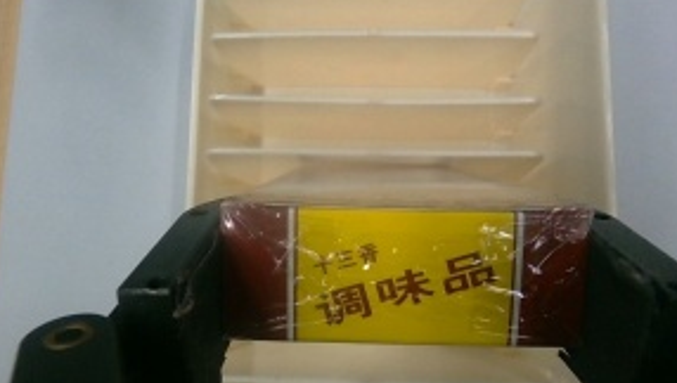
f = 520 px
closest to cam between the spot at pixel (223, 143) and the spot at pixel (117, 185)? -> the spot at pixel (223, 143)
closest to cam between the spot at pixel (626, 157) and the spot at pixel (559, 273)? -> the spot at pixel (559, 273)
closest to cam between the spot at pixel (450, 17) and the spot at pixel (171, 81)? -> the spot at pixel (450, 17)
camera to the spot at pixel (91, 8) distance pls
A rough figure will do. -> 270 mm
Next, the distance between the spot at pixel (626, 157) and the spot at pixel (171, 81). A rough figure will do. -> 228 mm
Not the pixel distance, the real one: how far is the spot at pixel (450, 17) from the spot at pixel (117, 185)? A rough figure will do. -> 175 mm
